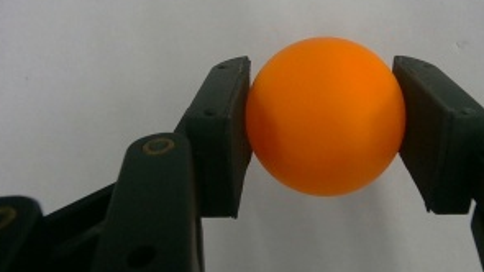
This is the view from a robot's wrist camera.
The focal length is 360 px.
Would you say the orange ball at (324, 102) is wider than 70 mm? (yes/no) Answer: no
